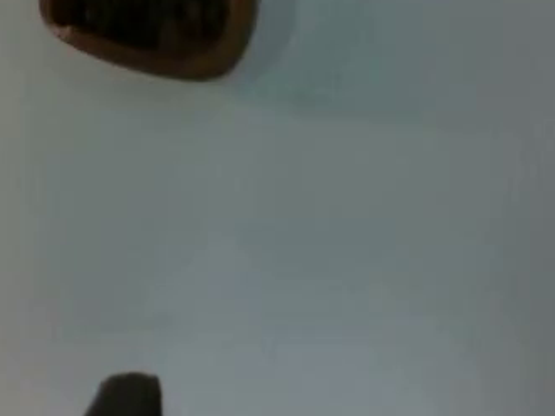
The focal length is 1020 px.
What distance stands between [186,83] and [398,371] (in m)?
0.15

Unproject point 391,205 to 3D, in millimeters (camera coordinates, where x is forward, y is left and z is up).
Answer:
(418, -46, 1)

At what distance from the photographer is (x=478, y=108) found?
42.0 cm

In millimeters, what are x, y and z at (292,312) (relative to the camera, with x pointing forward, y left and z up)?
(417, -6, -42)

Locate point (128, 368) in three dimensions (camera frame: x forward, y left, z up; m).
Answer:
(0.422, 0.062, -0.066)

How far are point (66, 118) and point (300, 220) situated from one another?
11.2 centimetres

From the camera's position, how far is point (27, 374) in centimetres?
42.7

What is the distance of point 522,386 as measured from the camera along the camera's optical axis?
40.4 cm

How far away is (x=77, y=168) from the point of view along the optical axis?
1.428 ft

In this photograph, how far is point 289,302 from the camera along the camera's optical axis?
1.372 feet

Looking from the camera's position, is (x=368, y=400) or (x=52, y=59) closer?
(x=368, y=400)

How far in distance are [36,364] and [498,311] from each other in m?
0.19

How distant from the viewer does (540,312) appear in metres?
0.41

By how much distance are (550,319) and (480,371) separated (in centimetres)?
3.4

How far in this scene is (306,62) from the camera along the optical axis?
0.43m

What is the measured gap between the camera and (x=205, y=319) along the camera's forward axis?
421 millimetres

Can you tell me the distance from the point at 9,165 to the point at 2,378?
0.299 feet

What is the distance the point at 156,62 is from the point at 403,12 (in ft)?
0.34

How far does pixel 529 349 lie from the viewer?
406mm
